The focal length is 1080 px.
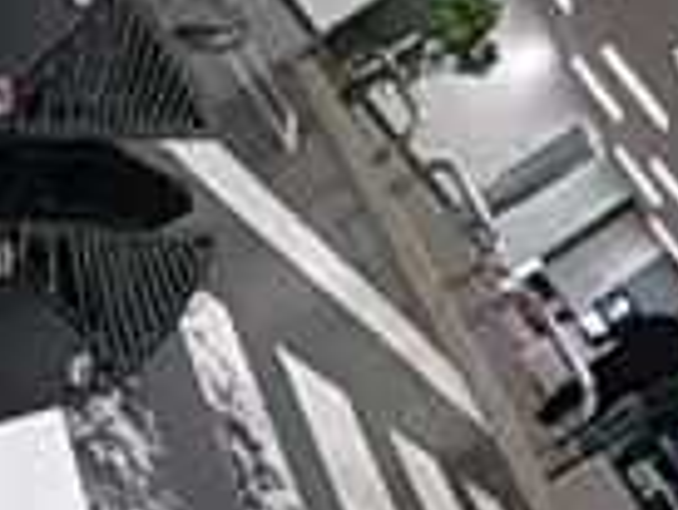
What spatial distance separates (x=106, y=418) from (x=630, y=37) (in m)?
5.887

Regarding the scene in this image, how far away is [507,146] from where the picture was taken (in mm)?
8448

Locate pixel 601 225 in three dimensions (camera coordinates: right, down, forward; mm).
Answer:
(2121, -236, 8490)

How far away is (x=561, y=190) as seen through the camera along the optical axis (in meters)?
8.517

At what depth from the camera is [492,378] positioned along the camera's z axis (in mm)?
7353

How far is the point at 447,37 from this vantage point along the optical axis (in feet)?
26.367

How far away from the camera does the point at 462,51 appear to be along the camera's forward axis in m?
8.122

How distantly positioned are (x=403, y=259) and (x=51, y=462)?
23.000 feet

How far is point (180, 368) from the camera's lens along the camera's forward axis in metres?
3.189

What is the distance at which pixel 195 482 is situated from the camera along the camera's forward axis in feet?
9.223

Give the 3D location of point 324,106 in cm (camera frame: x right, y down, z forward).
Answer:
(-8.2, -109.5, 797.8)

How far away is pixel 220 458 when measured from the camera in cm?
303.5

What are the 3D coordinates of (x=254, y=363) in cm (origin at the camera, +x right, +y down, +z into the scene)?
(-25.9, 35.7, 374.9)

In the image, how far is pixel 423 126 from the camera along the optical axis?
850.5cm

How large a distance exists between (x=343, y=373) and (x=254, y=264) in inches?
25.40
